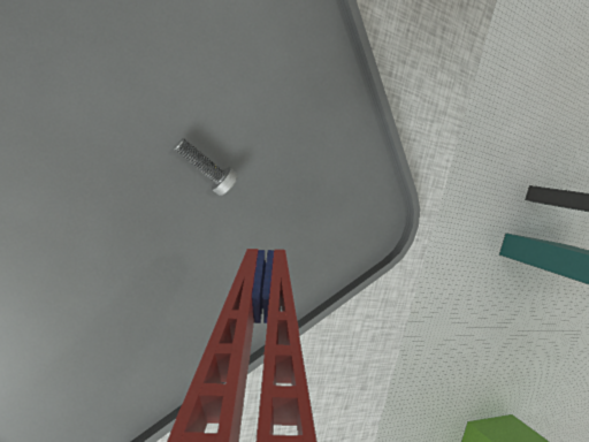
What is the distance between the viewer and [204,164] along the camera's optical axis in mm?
184

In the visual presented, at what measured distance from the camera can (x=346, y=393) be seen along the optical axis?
0.913 feet

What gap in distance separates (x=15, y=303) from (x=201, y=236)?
0.299ft

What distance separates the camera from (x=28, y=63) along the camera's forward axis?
15.5 cm

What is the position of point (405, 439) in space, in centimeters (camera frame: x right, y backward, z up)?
(47.5, -156.2, -93.3)

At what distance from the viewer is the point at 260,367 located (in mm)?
241

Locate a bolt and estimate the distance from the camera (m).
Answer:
(212, 170), 0.186 m

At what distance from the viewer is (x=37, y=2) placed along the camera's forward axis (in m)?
0.15

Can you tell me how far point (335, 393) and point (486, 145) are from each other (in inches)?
53.78

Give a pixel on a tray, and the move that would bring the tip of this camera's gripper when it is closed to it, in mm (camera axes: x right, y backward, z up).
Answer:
(153,223), offset (-64, -68, 12)

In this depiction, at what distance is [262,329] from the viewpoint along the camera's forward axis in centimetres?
23.2

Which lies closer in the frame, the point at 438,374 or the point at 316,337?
the point at 316,337

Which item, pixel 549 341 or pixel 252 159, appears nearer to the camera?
pixel 252 159

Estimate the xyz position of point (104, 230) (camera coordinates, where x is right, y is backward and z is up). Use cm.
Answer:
(-9.5, -18.1, -0.5)

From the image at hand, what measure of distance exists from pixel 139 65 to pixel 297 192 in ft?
0.35

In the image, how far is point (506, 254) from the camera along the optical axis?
1.51 metres

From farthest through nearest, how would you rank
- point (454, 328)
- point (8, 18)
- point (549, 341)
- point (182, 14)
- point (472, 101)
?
point (549, 341)
point (454, 328)
point (472, 101)
point (182, 14)
point (8, 18)

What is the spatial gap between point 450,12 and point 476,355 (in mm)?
1737

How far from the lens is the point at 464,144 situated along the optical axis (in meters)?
1.33
